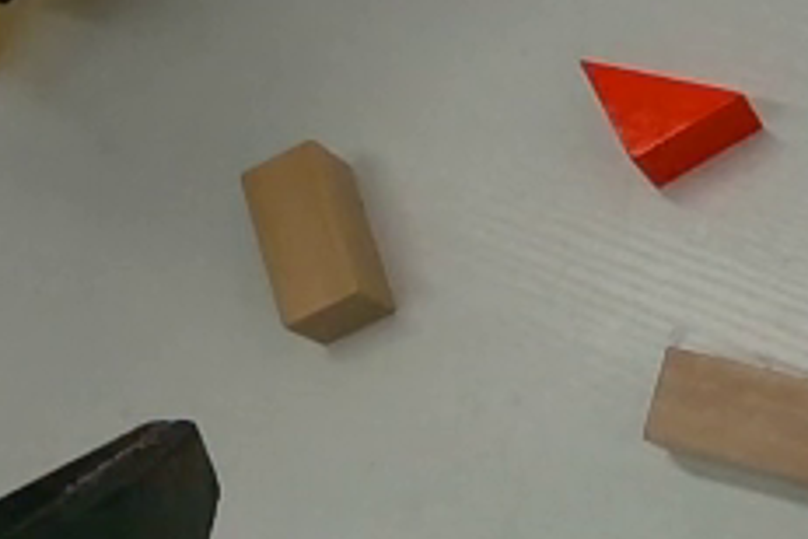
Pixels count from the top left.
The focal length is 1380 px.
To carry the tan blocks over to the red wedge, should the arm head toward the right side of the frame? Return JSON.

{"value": "yes"}

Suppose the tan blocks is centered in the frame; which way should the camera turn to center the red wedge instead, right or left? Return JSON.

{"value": "right"}

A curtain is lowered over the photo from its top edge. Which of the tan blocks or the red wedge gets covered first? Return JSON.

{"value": "the red wedge"}

